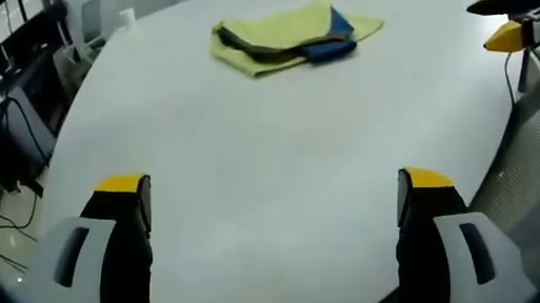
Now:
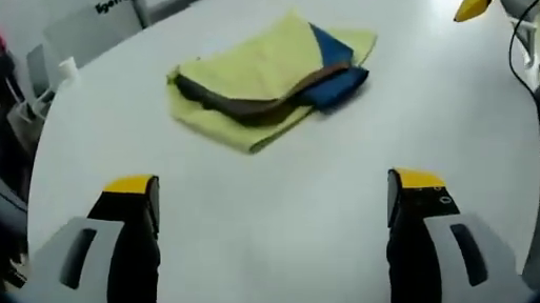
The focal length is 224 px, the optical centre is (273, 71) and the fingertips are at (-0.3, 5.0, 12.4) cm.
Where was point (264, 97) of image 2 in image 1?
[276, 47]
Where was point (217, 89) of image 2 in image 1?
[245, 38]
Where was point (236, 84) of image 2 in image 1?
[260, 37]
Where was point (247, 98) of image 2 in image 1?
[264, 46]
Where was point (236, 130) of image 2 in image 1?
[250, 63]
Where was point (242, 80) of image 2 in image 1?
[265, 35]
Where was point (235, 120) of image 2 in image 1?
[251, 57]
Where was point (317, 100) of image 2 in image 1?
[310, 54]
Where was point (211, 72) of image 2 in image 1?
[245, 27]
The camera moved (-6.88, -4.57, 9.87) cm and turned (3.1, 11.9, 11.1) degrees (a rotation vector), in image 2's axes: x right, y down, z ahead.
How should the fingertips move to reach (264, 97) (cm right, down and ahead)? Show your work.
Same point in image 1: (276, 47)
Lens distortion: small
Without the rotation = (276, 47) rotated by (-3.1, -11.9, -11.1) degrees = (226, 63)
Shift in x = 226 - 264 = -38 px
Pixels from centre = 226 - 273 = -47 px
Depth = (focal length * move right - pixels from centre * move ahead) / shift = (224 * (-6.88) - (-47) * 9.87) / (-38) = (-1541.12 - (-463.89)) / (-38) = -1077.23 / (-38) = 28.3 cm
Right of the camera = (x - centre x) * depth / focal length = (264 - 273) * 28.3 / 224 = -1.1 cm
Down from the camera = (y - centre y) * depth / focal length = (97 - 71) * 28.3 / 224 = 3.3 cm
From the fingertips = (right, down, depth) - fingertips = (-1.1, 3.3, 28.3) - (-0.3, 5.0, 12.4) = (-0.8, -1.7, 15.9) cm
Between the fingers? no
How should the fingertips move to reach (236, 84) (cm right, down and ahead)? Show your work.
Same point in image 1: (260, 37)
Lens distortion: small
Without the rotation = (260, 37) rotated by (-3.1, -11.9, -11.1) degrees = (207, 56)
Shift in x = 207 - 236 = -29 px
Pixels from centre = 207 - 273 = -66 px
Depth = (focal length * move right - pixels from centre * move ahead) / shift = (224 * (-6.88) - (-66) * 9.87) / (-29) = (-1541.12 - (-651.42)) / (-29) = -889.7 / (-29) = 30.7 cm
Right of the camera = (x - centre x) * depth / focal length = (236 - 273) * 30.7 / 224 = -5.1 cm
Down from the camera = (y - centre y) * depth / focal length = (84 - 71) * 30.7 / 224 = 1.8 cm
From the fingertips = (right, down, depth) - fingertips = (-5.1, 1.8, 30.7) - (-0.3, 5.0, 12.4) = (-4.8, -3.2, 18.3) cm
Between the fingers? no
